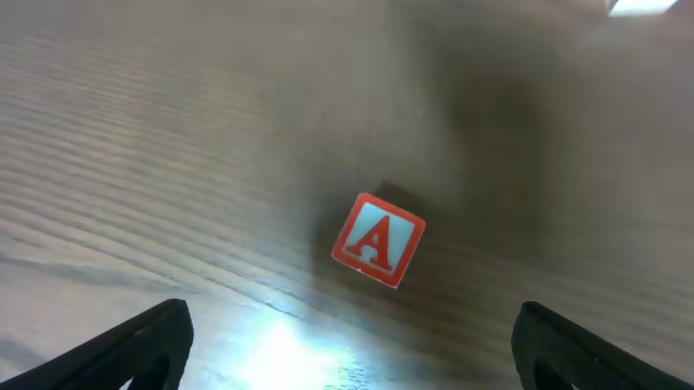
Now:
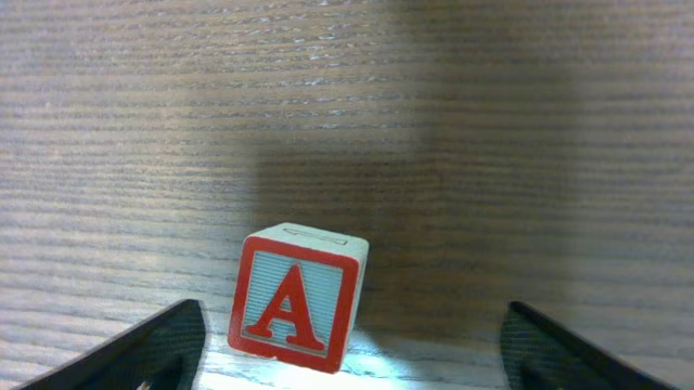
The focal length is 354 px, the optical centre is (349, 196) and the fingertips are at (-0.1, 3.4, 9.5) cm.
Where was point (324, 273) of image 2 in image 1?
[403, 224]
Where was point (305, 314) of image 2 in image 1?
[385, 246]
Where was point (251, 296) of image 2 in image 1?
[354, 229]
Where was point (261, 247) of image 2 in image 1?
[369, 201]
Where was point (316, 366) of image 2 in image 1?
[384, 280]
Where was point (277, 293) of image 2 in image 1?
[371, 230]
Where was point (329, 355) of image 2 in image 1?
[393, 274]
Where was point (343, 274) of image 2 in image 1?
[414, 228]
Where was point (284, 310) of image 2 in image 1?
[373, 241]
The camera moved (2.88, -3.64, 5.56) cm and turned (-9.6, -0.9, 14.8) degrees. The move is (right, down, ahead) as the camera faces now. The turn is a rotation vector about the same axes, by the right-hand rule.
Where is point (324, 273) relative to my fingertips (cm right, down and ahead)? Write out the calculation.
Same point in image 1: (403, 224)
Lens distortion: small
Corrected for the turn = (403, 224) rotated by (9.6, 0.9, -14.8) degrees = (407, 150)
Disparity in y = 150 - 273 = -123 px
Pixels from centre = 150 - 196 = -46 px
Depth = (focal length × move down - pixels from centre × move ahead) / disparity = (354 × (-3.64) - (-46) × 5.56) / (-123) = (-1288.56 - (-255.76)) / (-123) = -1032.8 / (-123) = 8.4 cm
Right of the camera = (x - centre x) × depth / focal length = (324 - 349) × 8.4 / 354 = -0.6 cm
Down from the camera = (y - centre y) × depth / focal length = (273 - 196) × 8.4 / 354 = 1.8 cm
From the fingertips = (right, down, depth) - fingertips = (-0.6, 1.8, 8.4) - (-0.1, 3.4, 9.5) = (-0.5, -1.6, -1.1) cm
If I closed now, would that point be between the fingertips? no
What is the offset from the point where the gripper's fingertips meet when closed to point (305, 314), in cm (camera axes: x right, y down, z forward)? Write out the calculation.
Same point in image 1: (385, 246)
Lens distortion: small
Corrected for the turn = (385, 246) rotated by (9.6, 0.9, -14.8) degrees = (394, 176)
Disparity in y = 176 - 314 = -138 px
Pixels from centre = 176 - 196 = -20 px
Depth = (focal length × move down - pixels from centre × move ahead) / disparity = (354 × (-3.64) - (-20) × 5.56) / (-138) = (-1288.56 - (-111.2)) / (-138) = -1177.36 / (-138) = 8.5 cm
Right of the camera = (x - centre x) × depth / focal length = (305 - 349) × 8.5 / 354 = -1.1 cm
Down from the camera = (y - centre y) × depth / focal length = (314 - 196) × 8.5 / 354 = 2.8 cm
From the fingertips = (right, down, depth) - fingertips = (-1.1, 2.8, 8.5) - (-0.1, 3.4, 9.5) = (-1.0, -0.6, -1.0) cm
If I closed now, would that point be between the fingertips? yes
